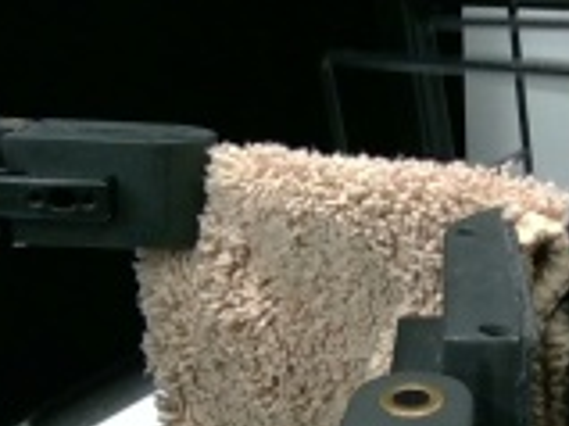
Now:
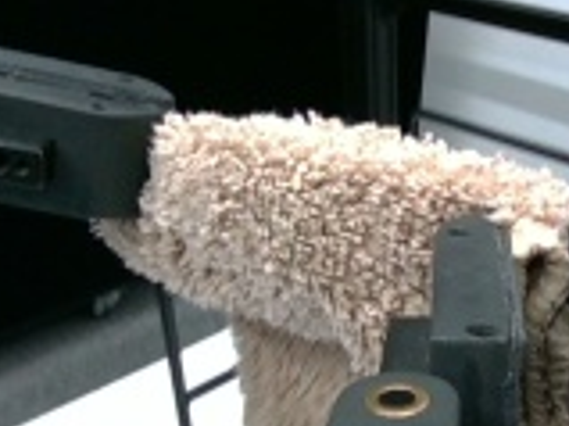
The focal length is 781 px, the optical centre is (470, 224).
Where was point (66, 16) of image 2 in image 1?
[129, 59]
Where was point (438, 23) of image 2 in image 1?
[471, 15]
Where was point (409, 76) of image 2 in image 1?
[451, 69]
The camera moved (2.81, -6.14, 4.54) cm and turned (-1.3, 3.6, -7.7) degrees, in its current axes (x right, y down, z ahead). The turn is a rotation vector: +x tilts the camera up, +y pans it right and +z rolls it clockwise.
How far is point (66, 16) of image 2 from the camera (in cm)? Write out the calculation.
In image 1: (129, 59)
Lens distortion: small
Corrected for the turn = (129, 59) rotated by (1.3, -3.6, 7.7) degrees = (94, -14)
Shift in y = -14 - 16 = -30 px
Pixels from centre = -14 - 224 = -238 px
Depth = (focal length * move down - pixels from centre * move ahead) / shift = (781 * (-6.14) - (-238) * 4.54) / (-30) = (-4795.34 - (-1080.52)) / (-30) = -3714.82 / (-30) = 123.8 cm
